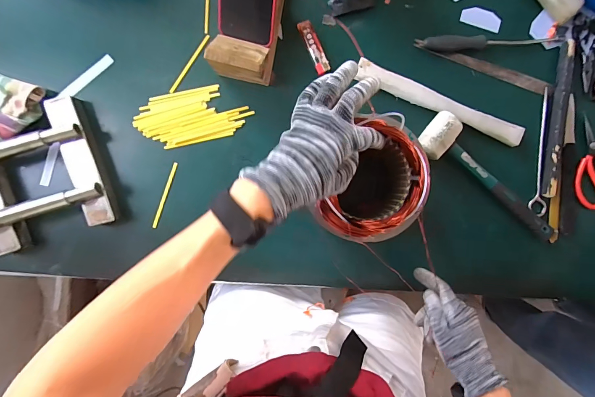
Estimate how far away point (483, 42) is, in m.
0.523
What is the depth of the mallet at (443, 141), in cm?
53.4
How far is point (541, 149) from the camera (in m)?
0.555
